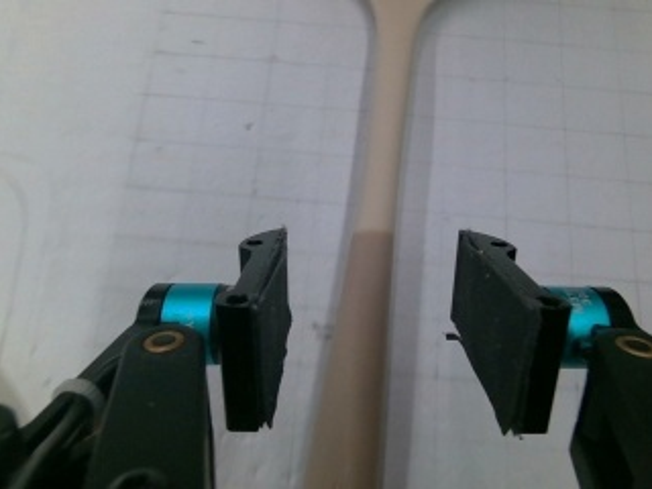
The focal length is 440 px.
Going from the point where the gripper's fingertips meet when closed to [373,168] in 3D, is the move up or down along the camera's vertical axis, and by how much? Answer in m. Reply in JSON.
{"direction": "up", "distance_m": 0.036}

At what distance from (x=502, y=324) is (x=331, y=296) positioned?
8.2 cm

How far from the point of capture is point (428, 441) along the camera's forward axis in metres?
0.15

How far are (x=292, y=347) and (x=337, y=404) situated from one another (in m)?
0.03

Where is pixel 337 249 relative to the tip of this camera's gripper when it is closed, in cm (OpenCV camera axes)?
(-0.7, -0.6, 4.8)

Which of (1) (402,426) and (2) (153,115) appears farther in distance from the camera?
(2) (153,115)

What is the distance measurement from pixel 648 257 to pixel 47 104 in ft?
0.78

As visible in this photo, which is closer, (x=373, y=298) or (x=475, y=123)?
(x=373, y=298)

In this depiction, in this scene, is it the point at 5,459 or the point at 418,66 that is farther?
the point at 418,66

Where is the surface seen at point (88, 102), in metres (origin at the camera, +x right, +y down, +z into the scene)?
(-0.094, -0.056, 0.175)

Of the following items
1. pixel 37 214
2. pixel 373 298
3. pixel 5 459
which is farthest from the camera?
pixel 37 214

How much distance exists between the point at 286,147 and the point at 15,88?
0.11 m

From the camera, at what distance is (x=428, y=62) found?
179mm

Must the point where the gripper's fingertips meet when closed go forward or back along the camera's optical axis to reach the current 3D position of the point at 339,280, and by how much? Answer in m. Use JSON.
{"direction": "forward", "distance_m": 0.045}

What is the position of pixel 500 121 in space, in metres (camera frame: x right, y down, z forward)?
(0.069, -0.048, 0.173)

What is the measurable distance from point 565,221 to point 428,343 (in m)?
0.07

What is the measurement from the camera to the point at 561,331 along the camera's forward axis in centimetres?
7.0

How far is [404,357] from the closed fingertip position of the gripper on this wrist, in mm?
53

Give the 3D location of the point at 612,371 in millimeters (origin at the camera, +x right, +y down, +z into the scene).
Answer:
(41, 18, 62)

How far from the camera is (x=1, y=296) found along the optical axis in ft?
0.52

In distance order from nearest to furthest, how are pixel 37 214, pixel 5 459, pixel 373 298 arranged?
pixel 5 459
pixel 373 298
pixel 37 214

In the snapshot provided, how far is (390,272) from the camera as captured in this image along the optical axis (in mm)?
149

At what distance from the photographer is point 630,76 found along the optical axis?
177mm

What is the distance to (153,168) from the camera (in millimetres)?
169

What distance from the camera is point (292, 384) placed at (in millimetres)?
151

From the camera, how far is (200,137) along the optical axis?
0.17 metres
